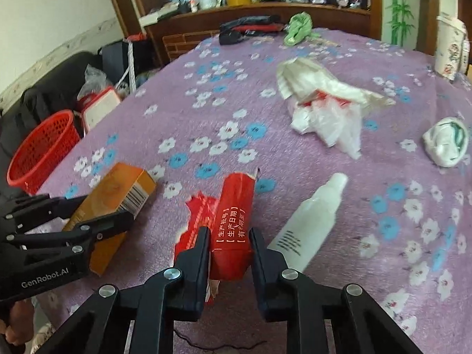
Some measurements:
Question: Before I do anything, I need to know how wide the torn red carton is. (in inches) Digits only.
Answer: 0.8

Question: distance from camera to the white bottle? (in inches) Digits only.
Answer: 5.3

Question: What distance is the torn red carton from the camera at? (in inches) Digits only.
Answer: 4.6

